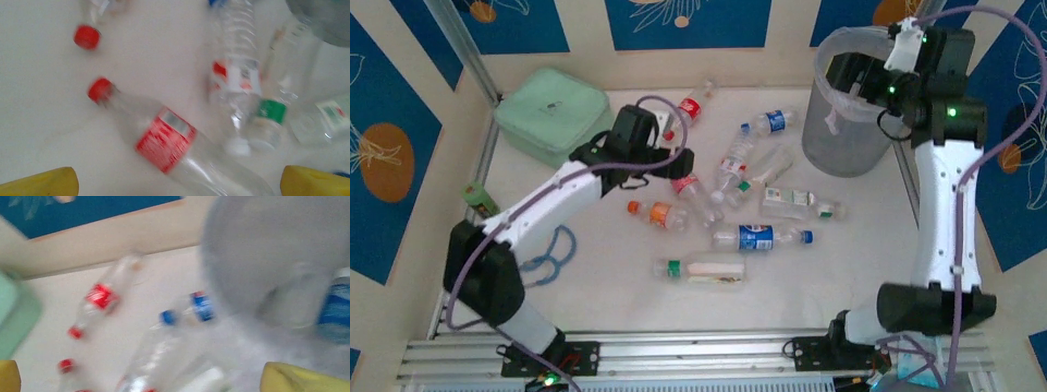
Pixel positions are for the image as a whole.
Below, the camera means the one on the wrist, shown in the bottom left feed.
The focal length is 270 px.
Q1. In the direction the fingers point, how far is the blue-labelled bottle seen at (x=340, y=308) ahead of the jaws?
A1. 0.257 m

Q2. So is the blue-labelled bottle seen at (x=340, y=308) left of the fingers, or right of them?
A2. right

